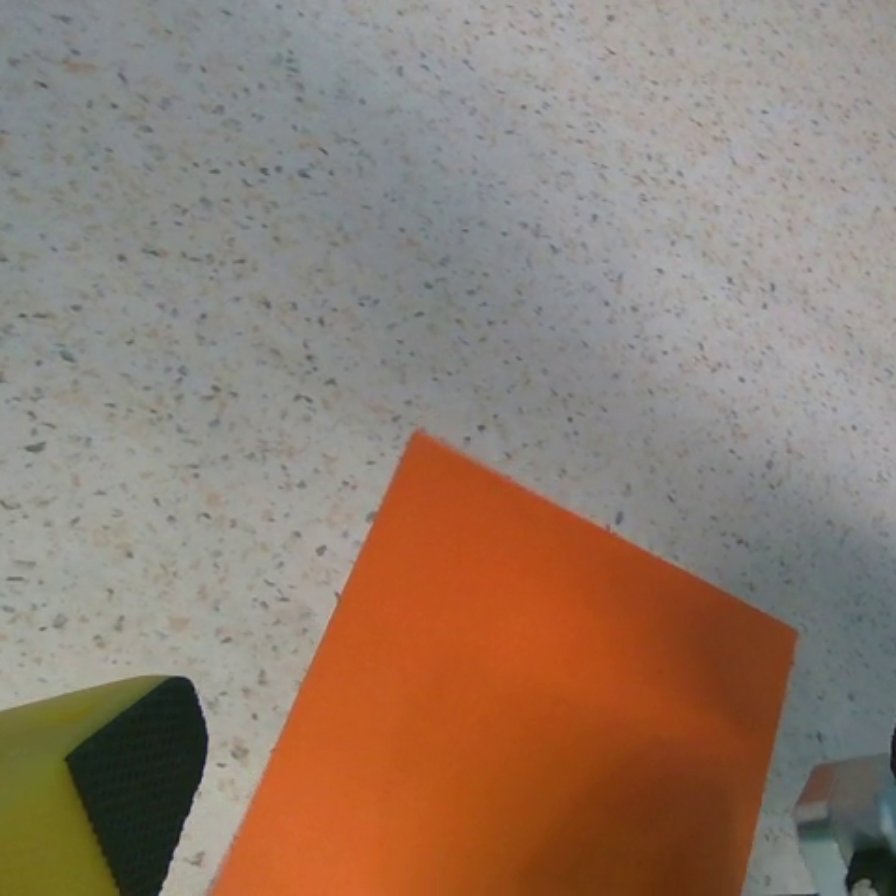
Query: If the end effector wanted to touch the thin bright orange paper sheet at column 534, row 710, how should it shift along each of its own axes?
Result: Left by 0.4 cm; down by 12.0 cm; forward by 11.2 cm
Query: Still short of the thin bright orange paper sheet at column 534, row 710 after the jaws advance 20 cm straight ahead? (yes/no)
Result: No
